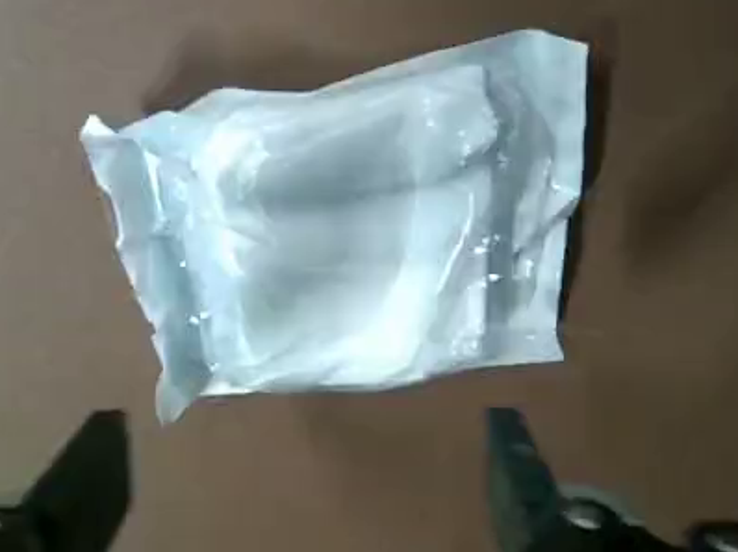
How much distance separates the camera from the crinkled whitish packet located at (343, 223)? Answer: around 0.167 m
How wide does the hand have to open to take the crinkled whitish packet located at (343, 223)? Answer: around 0.111 m
